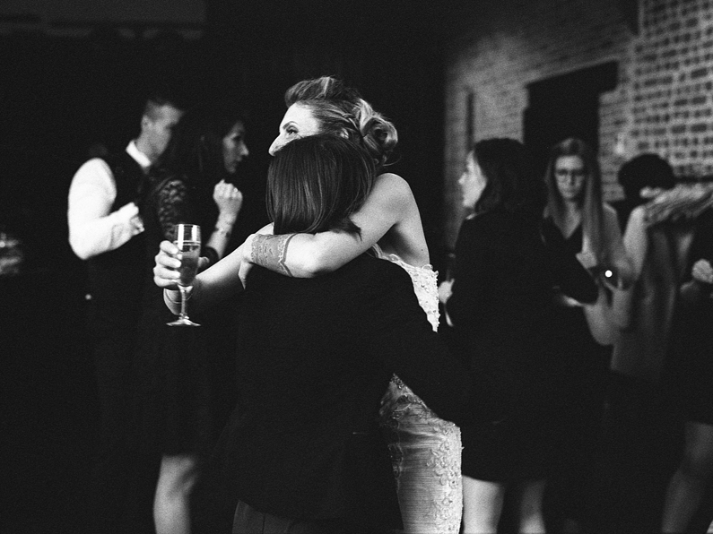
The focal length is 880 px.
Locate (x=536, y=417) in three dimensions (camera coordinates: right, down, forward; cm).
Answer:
(53, 45, 260)

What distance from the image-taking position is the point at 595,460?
13.7 ft

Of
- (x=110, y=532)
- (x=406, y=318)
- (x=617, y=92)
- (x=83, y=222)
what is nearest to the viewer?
(x=406, y=318)

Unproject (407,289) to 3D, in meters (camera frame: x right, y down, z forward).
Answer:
(0.09, 0.04, 1.46)

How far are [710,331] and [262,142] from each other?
5.52 ft

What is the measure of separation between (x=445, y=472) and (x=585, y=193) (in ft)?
6.97

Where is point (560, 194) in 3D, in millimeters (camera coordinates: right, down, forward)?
(847, -299, 3636)

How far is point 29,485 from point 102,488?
1.28 metres

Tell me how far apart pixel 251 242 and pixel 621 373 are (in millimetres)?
3230

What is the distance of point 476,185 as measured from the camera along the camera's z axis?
2705 mm

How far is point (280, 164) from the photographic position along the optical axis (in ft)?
5.13

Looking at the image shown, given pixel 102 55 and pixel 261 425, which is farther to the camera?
pixel 102 55

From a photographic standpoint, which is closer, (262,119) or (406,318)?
(406,318)

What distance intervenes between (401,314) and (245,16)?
28.6ft

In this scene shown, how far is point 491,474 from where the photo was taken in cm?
258

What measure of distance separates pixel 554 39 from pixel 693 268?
5254 millimetres

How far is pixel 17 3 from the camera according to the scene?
831 centimetres

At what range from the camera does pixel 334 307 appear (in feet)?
4.80

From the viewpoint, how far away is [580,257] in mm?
3472

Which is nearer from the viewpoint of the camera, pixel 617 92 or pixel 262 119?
pixel 617 92

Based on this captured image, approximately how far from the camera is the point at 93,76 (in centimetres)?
937

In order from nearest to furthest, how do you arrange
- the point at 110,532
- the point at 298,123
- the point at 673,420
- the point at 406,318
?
the point at 406,318
the point at 298,123
the point at 110,532
the point at 673,420

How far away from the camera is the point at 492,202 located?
2.66 m
